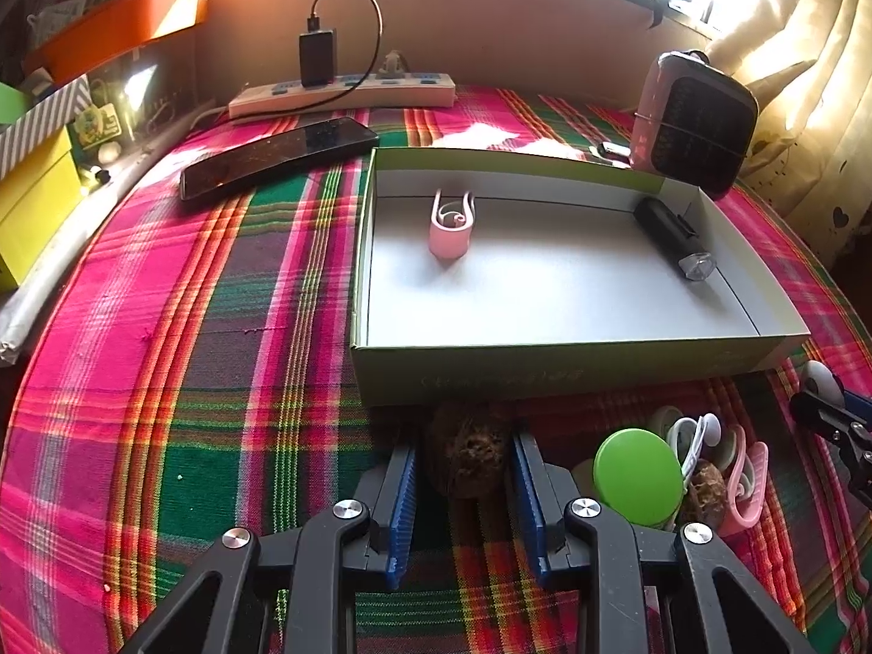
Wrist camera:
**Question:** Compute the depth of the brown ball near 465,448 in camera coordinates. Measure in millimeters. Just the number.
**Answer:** 107

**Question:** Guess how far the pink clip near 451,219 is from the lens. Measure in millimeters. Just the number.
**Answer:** 194

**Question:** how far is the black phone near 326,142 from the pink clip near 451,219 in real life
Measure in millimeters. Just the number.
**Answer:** 142

